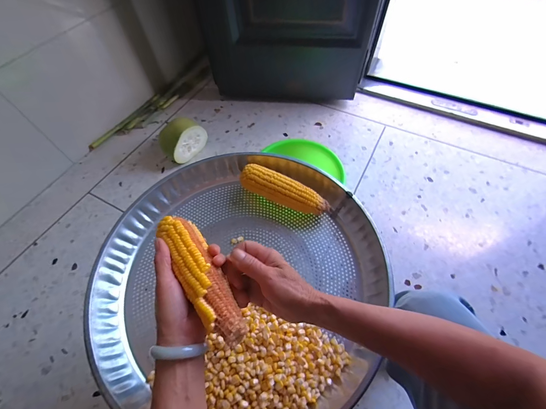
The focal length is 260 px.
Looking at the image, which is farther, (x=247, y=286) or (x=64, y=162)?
(x=64, y=162)

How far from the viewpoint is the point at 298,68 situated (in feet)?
3.857

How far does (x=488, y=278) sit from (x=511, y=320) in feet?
0.400

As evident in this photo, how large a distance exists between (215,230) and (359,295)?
0.305 metres

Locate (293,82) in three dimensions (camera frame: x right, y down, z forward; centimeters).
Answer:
(9.6, -58.2, 122.4)

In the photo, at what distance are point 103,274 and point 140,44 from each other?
1.179 meters

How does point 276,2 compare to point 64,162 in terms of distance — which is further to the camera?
point 64,162

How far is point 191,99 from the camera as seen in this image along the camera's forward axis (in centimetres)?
131.2

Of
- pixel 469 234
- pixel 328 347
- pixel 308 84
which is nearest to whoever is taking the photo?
pixel 328 347

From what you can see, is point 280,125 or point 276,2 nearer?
point 276,2

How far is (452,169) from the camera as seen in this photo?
1.052 meters

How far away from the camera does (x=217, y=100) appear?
1.346 meters

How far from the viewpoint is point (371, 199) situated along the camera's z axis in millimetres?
973

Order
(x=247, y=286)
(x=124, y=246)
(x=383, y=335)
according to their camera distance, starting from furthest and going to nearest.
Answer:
(x=124, y=246), (x=247, y=286), (x=383, y=335)

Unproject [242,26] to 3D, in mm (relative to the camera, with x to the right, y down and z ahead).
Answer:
(-123, -712, 1029)

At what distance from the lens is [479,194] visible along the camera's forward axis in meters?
0.977

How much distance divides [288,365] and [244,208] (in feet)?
1.018

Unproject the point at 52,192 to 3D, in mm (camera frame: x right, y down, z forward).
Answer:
(-896, -49, 1045)

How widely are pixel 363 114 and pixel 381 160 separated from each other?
32.9cm

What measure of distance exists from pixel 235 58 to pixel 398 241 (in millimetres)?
1020

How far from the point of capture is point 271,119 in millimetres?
1228

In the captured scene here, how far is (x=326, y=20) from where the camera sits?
39.71 inches

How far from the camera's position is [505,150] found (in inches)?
43.54
